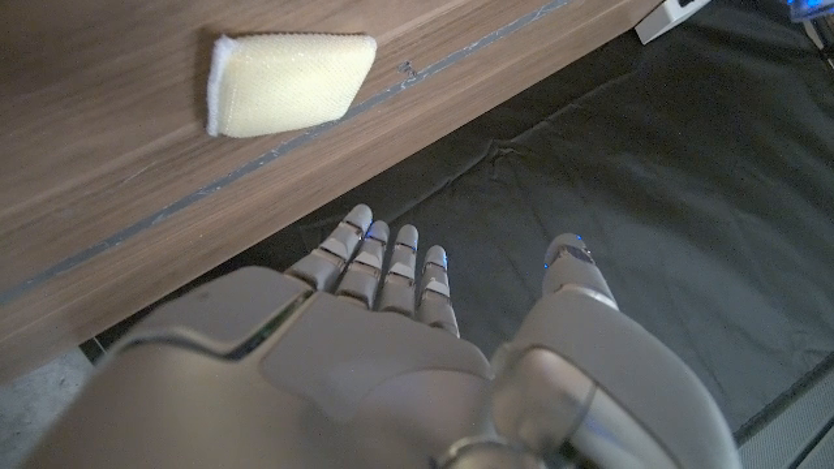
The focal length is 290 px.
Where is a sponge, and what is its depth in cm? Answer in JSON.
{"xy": [289, 81], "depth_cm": 17.8}
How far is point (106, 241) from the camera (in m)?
0.249
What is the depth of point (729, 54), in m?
0.656
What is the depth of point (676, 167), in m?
0.625
